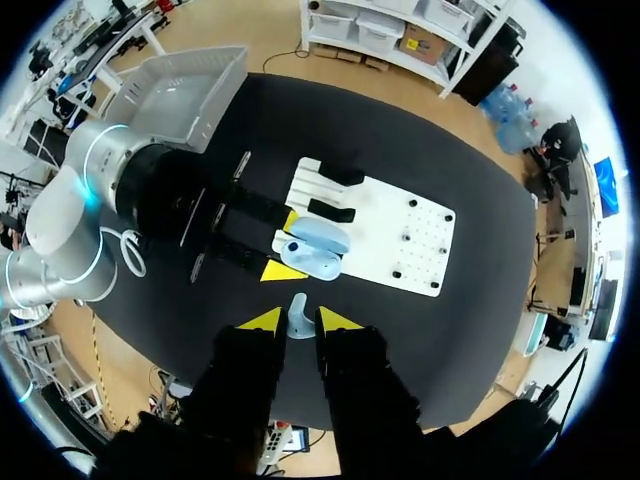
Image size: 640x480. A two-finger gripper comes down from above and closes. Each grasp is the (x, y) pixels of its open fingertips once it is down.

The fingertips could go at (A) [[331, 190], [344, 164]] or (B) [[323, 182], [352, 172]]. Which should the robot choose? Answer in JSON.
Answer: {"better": "A", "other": "finger_hits_object"}

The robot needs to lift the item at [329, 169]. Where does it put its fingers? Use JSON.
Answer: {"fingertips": [[335, 190], [342, 165]]}

